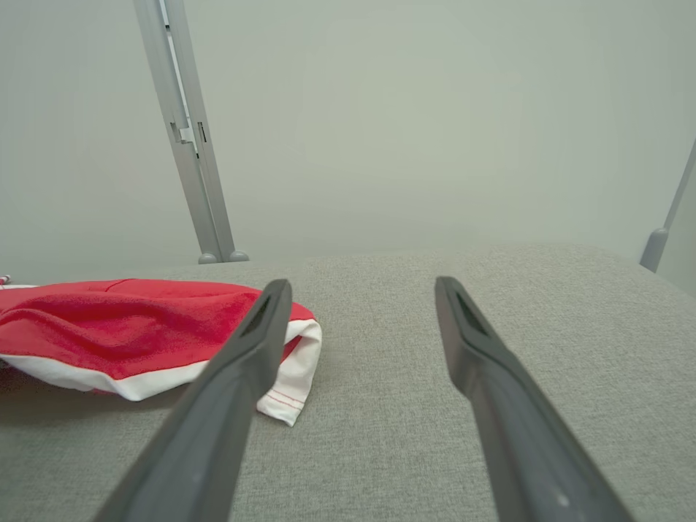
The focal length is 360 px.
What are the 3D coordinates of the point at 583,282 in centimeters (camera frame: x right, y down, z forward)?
(25.1, 2.3, 37.9)

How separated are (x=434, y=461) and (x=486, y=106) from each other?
62.8cm

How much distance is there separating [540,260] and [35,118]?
33.99 inches

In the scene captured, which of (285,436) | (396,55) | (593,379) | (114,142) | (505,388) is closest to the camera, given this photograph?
(505,388)

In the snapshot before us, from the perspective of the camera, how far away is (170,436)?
2.43 inches

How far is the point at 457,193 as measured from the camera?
725 mm

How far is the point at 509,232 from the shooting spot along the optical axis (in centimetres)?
76.9

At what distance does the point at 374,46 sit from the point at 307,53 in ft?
0.37

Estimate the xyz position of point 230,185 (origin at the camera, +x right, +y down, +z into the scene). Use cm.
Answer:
(-22.9, -14.7, 70.7)

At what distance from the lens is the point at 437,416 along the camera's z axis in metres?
0.23

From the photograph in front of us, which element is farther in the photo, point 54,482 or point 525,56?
point 525,56

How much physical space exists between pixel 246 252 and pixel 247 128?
0.832ft

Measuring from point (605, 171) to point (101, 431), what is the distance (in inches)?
34.65

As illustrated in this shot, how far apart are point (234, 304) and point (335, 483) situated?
13.3 centimetres

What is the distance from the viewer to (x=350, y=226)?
75.2cm

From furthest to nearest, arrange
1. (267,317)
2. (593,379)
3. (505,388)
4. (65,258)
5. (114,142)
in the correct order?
(65,258)
(114,142)
(593,379)
(267,317)
(505,388)

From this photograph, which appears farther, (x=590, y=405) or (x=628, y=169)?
(x=628, y=169)

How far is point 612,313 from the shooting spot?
1.073 ft

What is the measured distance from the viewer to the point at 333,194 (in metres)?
0.72

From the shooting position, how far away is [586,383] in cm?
25.5

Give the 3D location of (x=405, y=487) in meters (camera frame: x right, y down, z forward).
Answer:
(0.032, 0.125, 0.197)

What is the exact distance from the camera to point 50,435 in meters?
0.23

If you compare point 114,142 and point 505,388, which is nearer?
point 505,388
